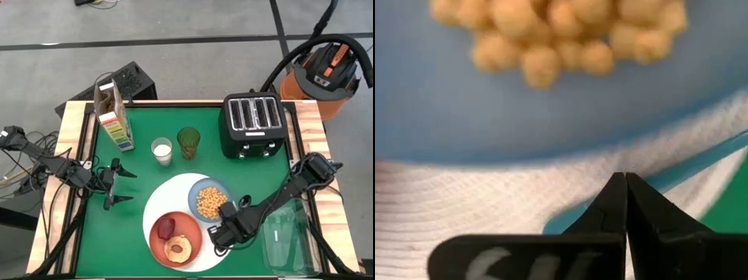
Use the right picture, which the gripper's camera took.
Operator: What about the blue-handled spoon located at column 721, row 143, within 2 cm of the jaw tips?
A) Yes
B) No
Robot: B
